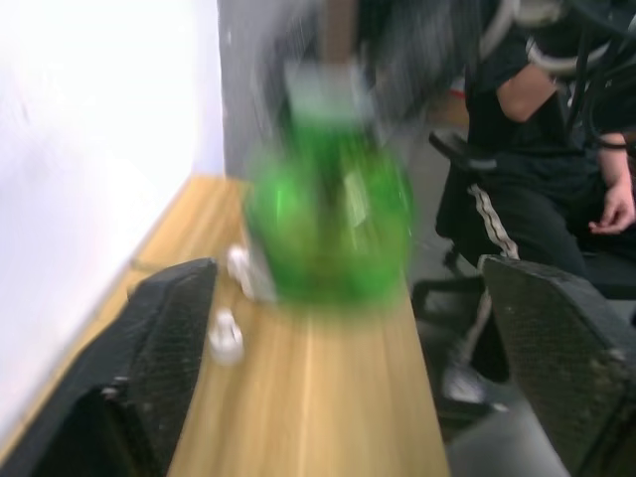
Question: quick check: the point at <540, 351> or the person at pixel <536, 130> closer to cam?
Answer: the point at <540, 351>

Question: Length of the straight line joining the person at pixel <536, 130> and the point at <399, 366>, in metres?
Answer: ~0.80 m

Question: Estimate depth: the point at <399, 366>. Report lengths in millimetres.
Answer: ~336 mm

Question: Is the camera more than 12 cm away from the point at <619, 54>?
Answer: yep

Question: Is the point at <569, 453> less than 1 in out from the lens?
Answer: nope

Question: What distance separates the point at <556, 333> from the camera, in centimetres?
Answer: ~7 cm

